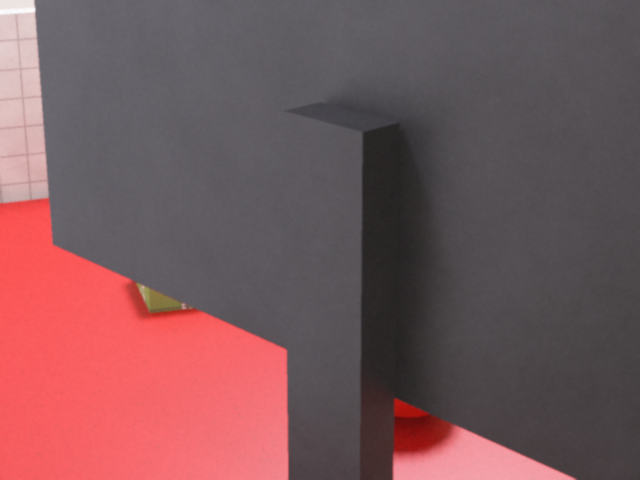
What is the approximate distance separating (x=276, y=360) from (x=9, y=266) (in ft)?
1.068

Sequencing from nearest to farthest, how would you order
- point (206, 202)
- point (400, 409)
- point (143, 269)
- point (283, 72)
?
point (283, 72), point (206, 202), point (143, 269), point (400, 409)

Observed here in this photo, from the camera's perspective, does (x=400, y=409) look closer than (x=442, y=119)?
No

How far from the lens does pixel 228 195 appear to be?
76.1 cm

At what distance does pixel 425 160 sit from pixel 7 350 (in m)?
0.539

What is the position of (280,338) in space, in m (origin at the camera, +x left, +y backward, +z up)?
(0.022, -0.758, -0.055)

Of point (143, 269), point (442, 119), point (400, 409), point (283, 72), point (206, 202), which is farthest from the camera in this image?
point (400, 409)

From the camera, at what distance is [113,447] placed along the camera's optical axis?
0.925 metres

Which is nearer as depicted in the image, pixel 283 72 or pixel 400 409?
pixel 283 72

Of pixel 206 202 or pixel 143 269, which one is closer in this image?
pixel 206 202

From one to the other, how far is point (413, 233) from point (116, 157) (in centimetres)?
24.9

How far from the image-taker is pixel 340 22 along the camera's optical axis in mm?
663

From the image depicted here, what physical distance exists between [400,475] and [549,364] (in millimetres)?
293

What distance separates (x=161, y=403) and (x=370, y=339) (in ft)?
1.154

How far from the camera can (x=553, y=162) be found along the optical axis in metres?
0.587

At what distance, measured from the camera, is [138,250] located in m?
0.842

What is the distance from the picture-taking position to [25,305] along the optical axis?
116.2 centimetres

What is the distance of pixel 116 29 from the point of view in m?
0.802

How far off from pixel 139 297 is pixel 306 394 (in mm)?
493

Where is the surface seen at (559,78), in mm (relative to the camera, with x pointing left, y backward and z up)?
(-101, -574, 68)

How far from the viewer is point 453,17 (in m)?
0.609

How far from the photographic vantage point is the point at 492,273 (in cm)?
62.9

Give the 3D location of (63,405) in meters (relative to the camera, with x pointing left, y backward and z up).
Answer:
(0.186, -0.985, -0.120)
